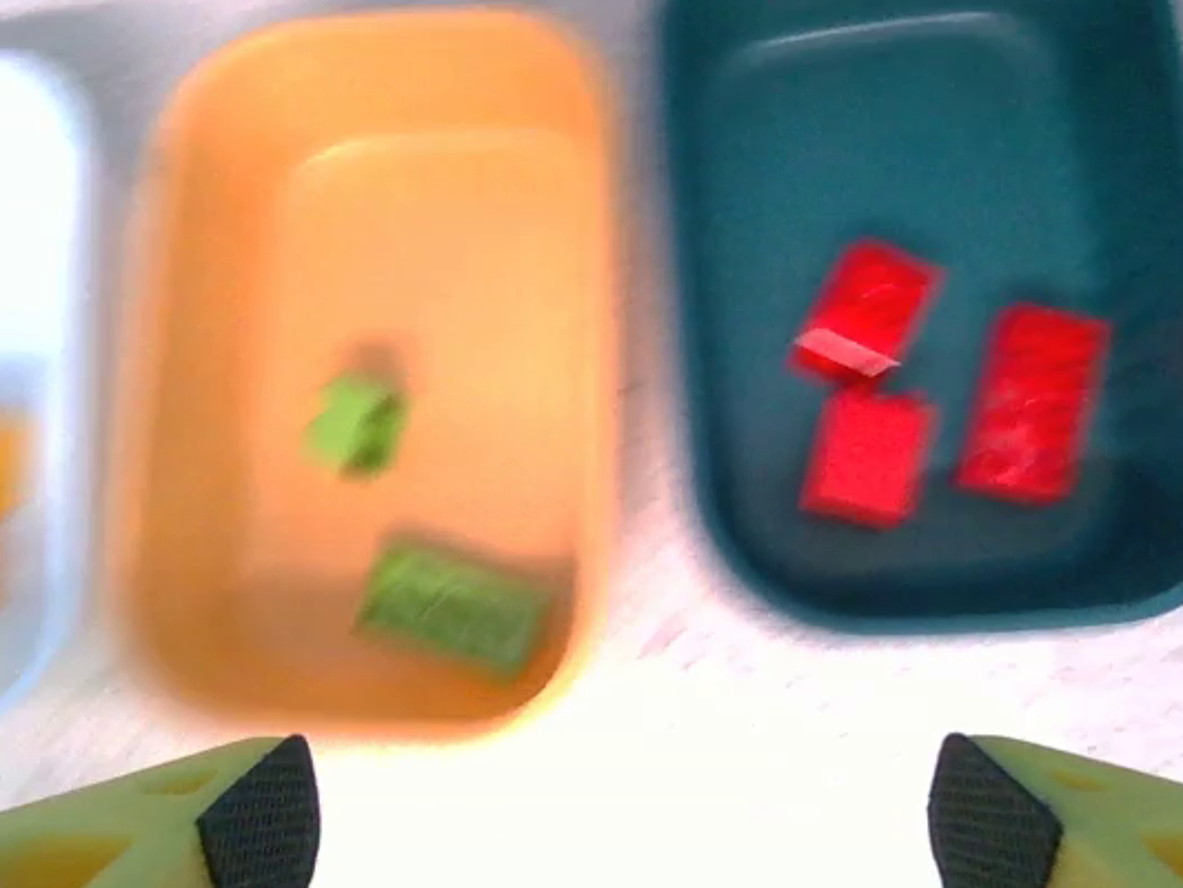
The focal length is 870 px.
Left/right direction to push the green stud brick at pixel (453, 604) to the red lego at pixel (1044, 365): right.
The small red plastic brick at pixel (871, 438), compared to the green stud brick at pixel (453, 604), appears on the right side in the image.
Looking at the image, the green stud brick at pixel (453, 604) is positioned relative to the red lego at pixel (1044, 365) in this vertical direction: down.
